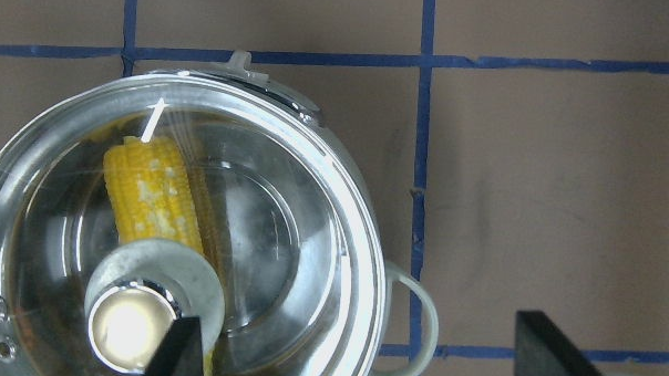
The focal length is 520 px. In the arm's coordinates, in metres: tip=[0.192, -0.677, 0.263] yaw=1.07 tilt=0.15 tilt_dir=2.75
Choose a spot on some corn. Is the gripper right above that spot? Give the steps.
Corn: at (145, 171)
Where the gripper would land: (342, 246)
Gap right in the picture ≈ -0.122 m
Gap up in the picture ≈ 0.045 m
Picture right, in the arm's axes = (cos(yaw), sin(yaw)) = (cos(1.07), sin(1.07)) = (0.480, 0.877)
Picture up, in the arm's axes = (-sin(yaw), cos(yaw)) = (-0.877, 0.480)
Move = gap right × picture right + gap up × picture up = -0.122 × (0.480, 0.877) + 0.045 × (-0.877, 0.480) = (-0.098, -0.085) m
Goal = tip + move = (0.192, -0.677) + (-0.098, -0.085) = (0.094, -0.762) m
Length of the move = √((-0.098)² + (-0.085)²) = 0.130 m
Lined up (within 0.02 m)? 0.130 ≥ 0.02, so no
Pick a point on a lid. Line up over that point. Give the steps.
Lid: at (290, 248)
Where the gripper would land: (342, 246)
Gap right in the picture ≈ -0.037 m
Gap up in the picture ≈ -0.016 m
Picture right, in the arm's axes = (cos(yaw), sin(yaw)) = (cos(1.07), sin(1.07)) = (0.480, 0.877)
Picture up, in the arm's axes = (-sin(yaw), cos(yaw)) = (-0.877, 0.480)
Move = gap right × picture right + gap up × picture up = -0.037 × (0.480, 0.877) + (-0.016) × (-0.877, 0.480) = (-0.004, -0.040) m
Goal = tip + move = (0.192, -0.677) + (-0.004, -0.040) = (0.188, -0.717) m
Length of the move = √((-0.004)² + (-0.040)²) = 0.040 m
Lined up already (within 0.02 m)? 0.040 ≥ 0.02, so no
